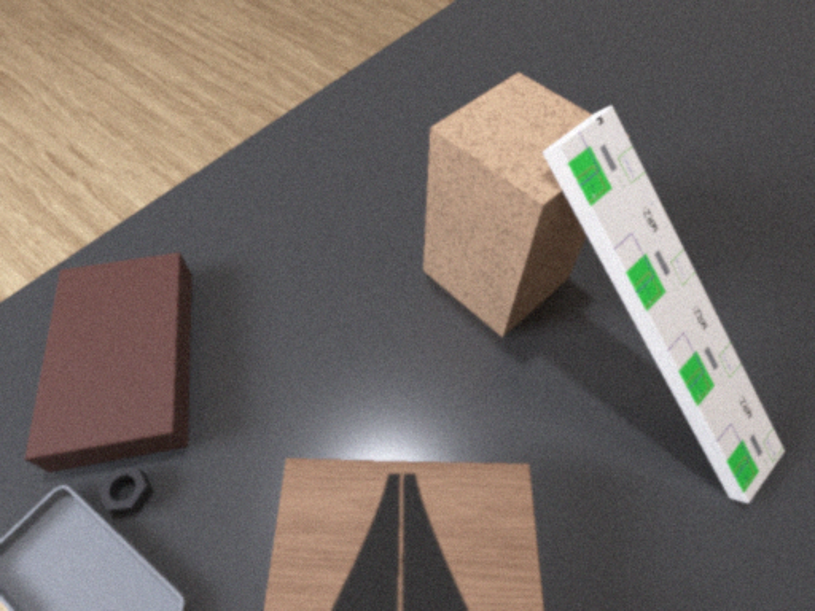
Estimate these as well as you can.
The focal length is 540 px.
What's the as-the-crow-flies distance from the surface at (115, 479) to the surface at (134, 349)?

88 mm.

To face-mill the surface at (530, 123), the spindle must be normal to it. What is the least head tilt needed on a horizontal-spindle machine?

90°.

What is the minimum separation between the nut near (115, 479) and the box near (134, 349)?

11 mm.

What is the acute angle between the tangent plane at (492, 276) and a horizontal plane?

90°.

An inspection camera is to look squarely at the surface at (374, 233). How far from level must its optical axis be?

90°.

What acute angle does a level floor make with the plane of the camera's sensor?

33°.

